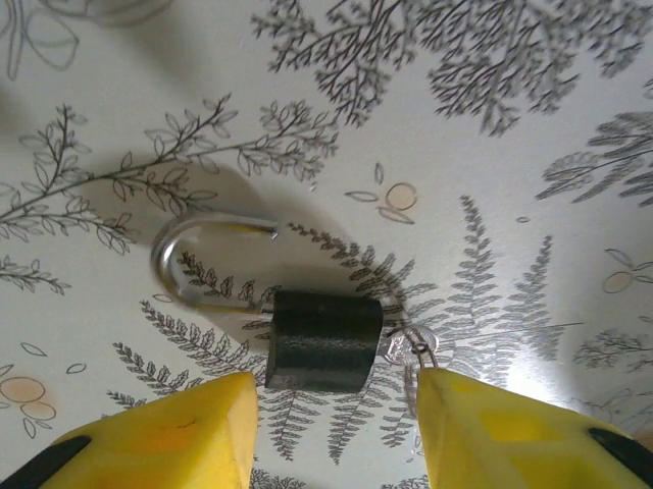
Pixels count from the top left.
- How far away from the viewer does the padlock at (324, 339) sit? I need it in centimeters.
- 10.3 cm
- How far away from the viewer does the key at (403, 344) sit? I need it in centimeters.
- 12.1 cm
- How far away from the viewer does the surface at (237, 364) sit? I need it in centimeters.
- 12.1 cm
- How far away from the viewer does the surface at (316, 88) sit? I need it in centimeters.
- 8.3 cm
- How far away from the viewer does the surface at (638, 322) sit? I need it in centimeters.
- 12.5 cm
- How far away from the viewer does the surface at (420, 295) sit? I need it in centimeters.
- 11.3 cm
